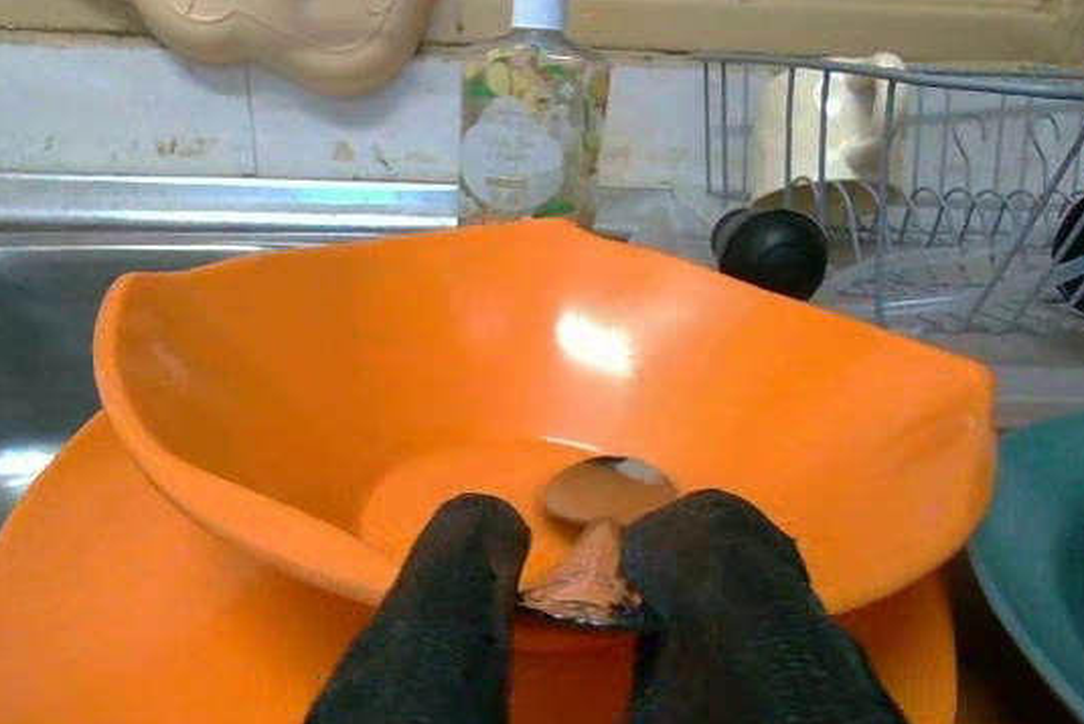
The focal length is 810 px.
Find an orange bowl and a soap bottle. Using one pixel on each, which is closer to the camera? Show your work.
Orange bowl: at (304, 396), depth ~ 22.6 cm
Soap bottle: at (535, 98), depth ~ 42.4 cm
Compare the depths: 22.6 < 42.4
Closer: orange bowl
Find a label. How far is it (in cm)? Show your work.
Location: (511, 159)
Opposite edges: (474, 125), (547, 202)
Size in the image = sqrt((547 - 474)**2 + (202 - 125)**2) = 106 px
True size ~ 5.8 cm
Depth = focal length * true size / size in the image = 810 * 5.8 / 106 = 44.3 cm
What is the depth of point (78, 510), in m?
0.20
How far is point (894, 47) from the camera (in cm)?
54.4
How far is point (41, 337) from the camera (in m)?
0.51
